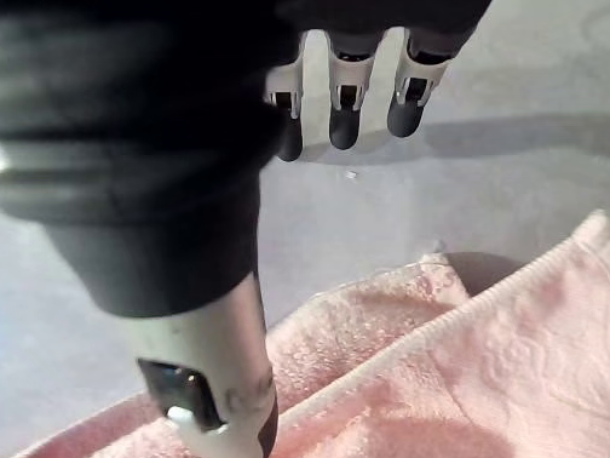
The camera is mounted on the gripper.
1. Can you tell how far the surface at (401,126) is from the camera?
roughly 16.8 centimeters
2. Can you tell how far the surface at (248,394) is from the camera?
roughly 7.5 centimeters
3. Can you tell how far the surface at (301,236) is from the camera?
roughly 17.7 centimeters
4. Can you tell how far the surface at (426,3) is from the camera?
roughly 6.9 centimeters
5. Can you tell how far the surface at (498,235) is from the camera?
roughly 19.2 centimeters
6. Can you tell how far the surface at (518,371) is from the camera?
roughly 17.0 centimeters
